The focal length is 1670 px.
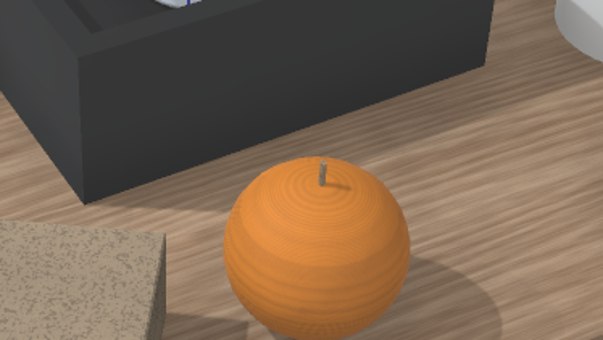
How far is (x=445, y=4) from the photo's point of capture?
2.364ft

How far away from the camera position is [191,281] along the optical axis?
0.647 m

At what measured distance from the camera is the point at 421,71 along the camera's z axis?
0.739m

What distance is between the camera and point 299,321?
1.952ft

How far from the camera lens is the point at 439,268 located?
659 millimetres
